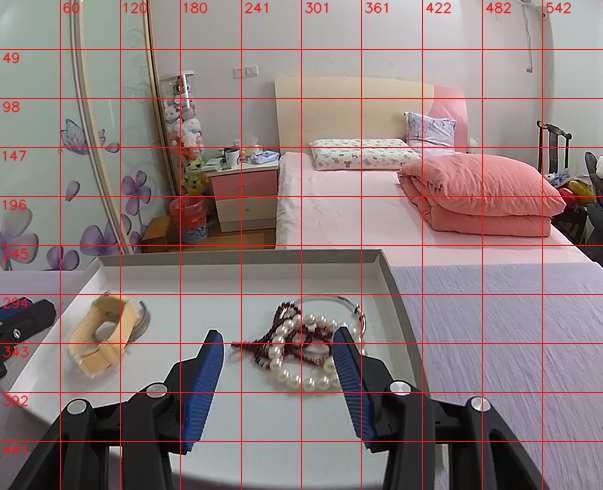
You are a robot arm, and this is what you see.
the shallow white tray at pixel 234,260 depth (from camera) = 27.4 cm
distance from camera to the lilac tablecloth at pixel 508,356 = 17.8 cm
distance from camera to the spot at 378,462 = 12.4 cm
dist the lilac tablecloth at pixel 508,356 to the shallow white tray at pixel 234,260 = 27.5 cm
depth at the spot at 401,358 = 18.1 cm
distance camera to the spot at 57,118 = 79.9 cm
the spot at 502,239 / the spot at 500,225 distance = 6.2 cm
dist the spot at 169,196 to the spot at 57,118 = 122.2 cm
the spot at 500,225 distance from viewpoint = 91.1 cm
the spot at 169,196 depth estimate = 200.3 cm
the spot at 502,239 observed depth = 92.6 cm
